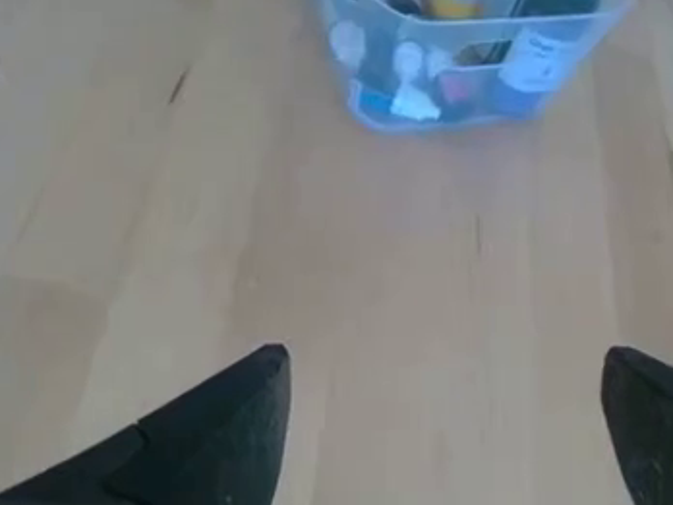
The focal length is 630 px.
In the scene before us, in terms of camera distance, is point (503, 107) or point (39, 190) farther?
point (503, 107)

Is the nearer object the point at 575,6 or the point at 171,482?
the point at 171,482

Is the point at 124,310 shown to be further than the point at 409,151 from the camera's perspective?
No

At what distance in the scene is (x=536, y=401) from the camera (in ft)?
0.90

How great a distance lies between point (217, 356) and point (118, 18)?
0.20 metres

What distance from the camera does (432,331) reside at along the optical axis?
11.19 inches

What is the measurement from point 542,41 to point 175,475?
291 mm

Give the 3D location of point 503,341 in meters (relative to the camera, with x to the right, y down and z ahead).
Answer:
(0.079, 0.042, 0.287)

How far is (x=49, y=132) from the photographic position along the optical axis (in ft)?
1.01

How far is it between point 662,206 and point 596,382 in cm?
12.7

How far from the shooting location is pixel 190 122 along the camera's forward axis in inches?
12.80

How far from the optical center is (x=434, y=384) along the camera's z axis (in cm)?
27.1

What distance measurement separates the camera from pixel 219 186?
308 mm

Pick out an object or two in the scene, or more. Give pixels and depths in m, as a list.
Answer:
- tray (474, 31): 0.280 m

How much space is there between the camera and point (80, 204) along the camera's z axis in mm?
292

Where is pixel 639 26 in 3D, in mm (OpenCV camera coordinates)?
(214, -160, 431)

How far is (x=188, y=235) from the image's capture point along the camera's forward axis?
292 millimetres
